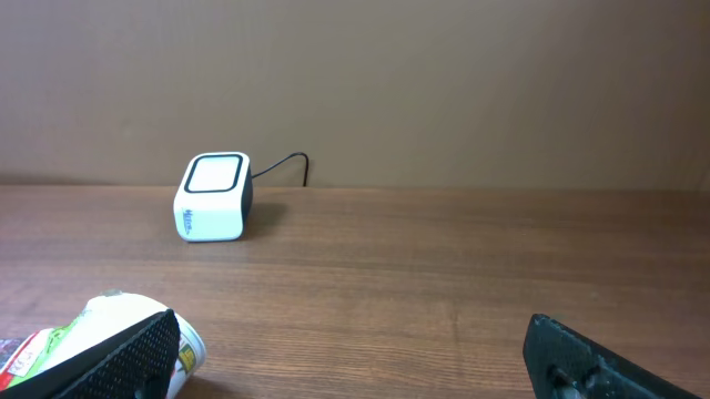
Which would the camera see as farther away: the cup @ column 111, row 321 or the spot at column 174, row 144?
The spot at column 174, row 144
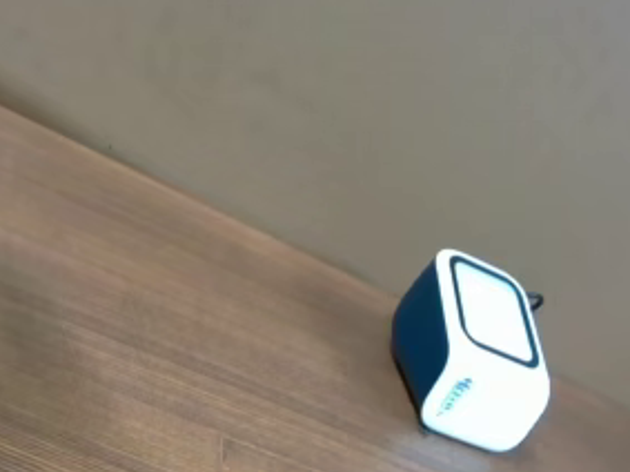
Which would the camera see as farther away: the scanner @ column 470, row 381 or the spot at column 555, row 421?
The spot at column 555, row 421
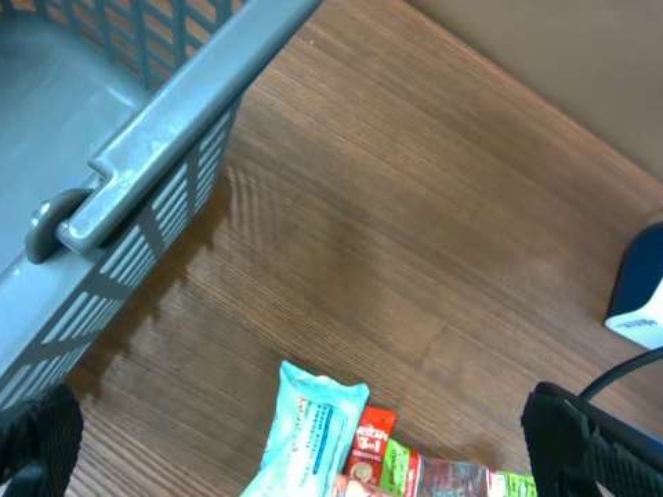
Which would the camera see as farther away: the spot at column 478, row 334 or the grey plastic basket @ column 26, row 164?
The spot at column 478, row 334
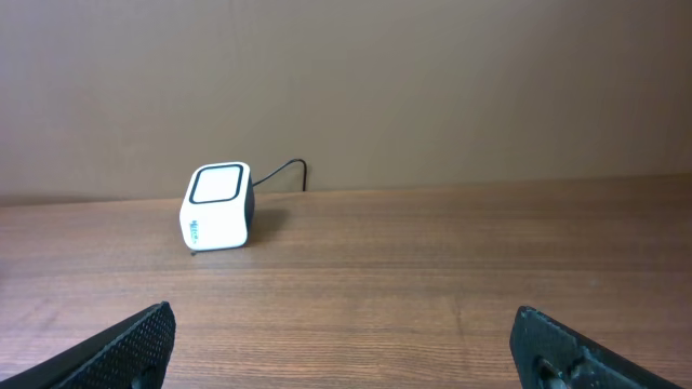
Which would the camera see as farther away: the spot at column 314, row 147 or the spot at column 92, row 302?
The spot at column 314, row 147
